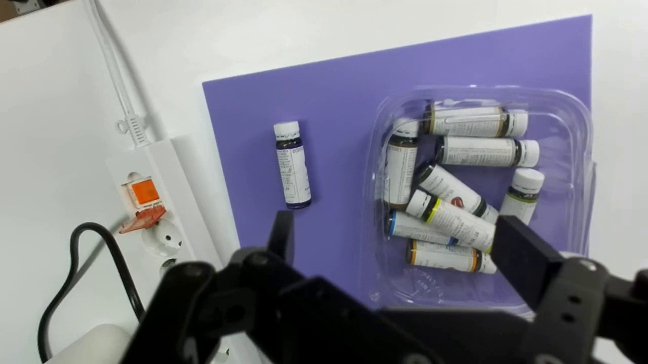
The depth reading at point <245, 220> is 14.8 inches.
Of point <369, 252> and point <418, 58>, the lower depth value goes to point <418, 58>.
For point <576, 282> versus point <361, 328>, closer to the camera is point <361, 328>.
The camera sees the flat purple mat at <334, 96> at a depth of 13.0 inches.
